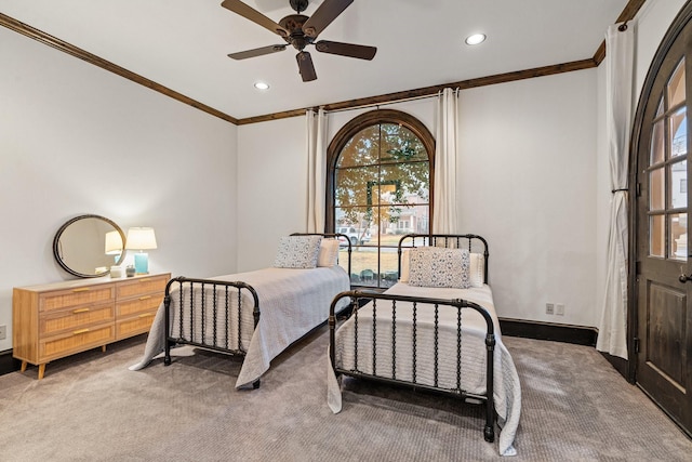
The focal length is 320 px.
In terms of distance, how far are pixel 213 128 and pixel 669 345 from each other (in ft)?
17.3

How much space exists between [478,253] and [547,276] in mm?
733

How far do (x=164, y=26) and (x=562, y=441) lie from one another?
4076 millimetres

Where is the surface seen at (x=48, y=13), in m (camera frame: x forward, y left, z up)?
(2.56, 2.36, 1.72)

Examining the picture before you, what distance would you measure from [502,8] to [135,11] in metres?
2.86

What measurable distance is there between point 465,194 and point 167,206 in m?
3.65

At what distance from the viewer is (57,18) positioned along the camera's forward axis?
8.62ft

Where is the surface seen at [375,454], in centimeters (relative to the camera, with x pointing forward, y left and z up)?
(167, -15, -116)

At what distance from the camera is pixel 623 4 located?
8.07 ft

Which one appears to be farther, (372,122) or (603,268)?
(372,122)

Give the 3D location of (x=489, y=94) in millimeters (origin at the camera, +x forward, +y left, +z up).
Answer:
(3707, -1642, 1562)

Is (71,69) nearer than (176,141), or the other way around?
(71,69)

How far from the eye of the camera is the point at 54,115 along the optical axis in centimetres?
295

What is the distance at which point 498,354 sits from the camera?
1825 mm

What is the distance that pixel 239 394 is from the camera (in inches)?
89.8

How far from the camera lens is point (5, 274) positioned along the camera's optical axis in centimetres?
265

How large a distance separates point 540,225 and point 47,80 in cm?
498

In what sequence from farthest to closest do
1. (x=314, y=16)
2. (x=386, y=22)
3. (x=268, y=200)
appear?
1. (x=268, y=200)
2. (x=386, y=22)
3. (x=314, y=16)

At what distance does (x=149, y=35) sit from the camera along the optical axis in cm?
286

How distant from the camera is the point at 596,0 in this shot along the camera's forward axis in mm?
2432

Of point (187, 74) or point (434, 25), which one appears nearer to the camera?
point (434, 25)

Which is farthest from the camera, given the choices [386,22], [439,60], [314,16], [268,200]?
[268,200]

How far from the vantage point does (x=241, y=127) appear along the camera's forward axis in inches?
202
